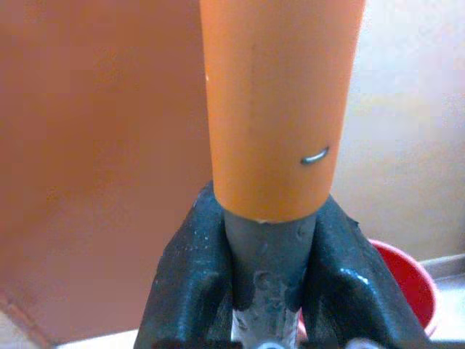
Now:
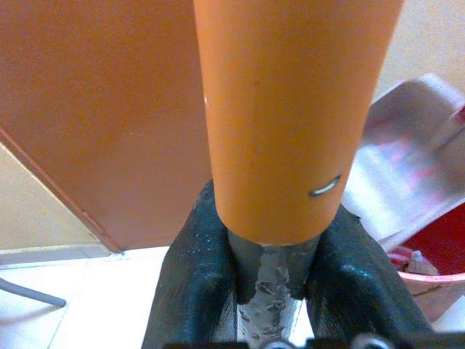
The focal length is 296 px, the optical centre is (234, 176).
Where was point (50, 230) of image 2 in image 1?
out of view
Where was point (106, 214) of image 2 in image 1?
[39, 304]
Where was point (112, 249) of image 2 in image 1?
[41, 346]
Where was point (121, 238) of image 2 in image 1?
[54, 331]
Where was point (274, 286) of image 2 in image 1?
on the gripper
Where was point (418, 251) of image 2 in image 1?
hidden
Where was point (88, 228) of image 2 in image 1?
[13, 323]
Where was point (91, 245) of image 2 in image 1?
[13, 344]
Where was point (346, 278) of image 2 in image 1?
on the gripper
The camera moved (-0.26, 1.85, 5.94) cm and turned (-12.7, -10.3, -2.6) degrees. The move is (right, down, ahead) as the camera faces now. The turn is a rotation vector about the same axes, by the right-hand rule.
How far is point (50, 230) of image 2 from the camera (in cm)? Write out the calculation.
In image 1: out of view, so can't triangulate
Depth ≈ 99.1 cm
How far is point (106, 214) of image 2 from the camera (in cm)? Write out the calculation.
In image 1: (39, 304)
Lens distortion: small
Without the rotation = (39, 304) rotated by (12.7, 10.3, 2.6) degrees = (113, 218)
Shift in x = 113 - 106 = 7 px, too small to triangulate
Depth ≈ 92.3 cm
